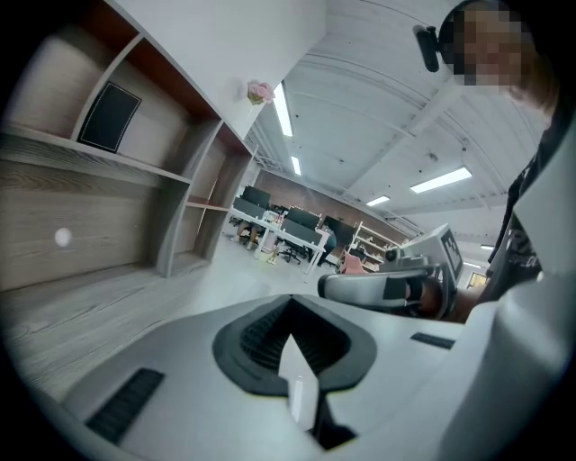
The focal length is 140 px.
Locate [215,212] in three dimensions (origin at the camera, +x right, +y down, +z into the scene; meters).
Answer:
(-0.314, -0.089, 0.529)

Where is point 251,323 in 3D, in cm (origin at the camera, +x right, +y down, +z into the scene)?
(-2.1, 4.9, 6.5)

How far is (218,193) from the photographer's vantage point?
1.730 ft

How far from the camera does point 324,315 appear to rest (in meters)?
0.074

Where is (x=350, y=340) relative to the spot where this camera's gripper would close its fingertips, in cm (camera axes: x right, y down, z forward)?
(2.1, -0.3, -5.9)

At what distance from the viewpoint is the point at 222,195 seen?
0.527 metres

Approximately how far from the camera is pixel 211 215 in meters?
0.531

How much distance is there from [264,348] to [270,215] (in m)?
2.093

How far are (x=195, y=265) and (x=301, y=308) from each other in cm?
53.3

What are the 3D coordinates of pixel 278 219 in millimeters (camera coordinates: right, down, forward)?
(-175, -229, 2086)

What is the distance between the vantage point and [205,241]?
0.540m

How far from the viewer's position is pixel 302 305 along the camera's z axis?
0.089m

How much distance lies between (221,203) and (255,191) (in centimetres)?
163.7

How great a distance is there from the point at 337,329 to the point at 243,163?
609 mm

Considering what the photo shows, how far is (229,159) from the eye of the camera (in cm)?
51.3

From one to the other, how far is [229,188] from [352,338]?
601mm

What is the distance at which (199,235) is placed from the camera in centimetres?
53.5

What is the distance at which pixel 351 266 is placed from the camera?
212.3cm

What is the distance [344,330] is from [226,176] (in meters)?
0.625

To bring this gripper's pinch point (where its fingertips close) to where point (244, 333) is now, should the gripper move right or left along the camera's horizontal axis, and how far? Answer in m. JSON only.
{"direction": "left", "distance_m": 0.031}
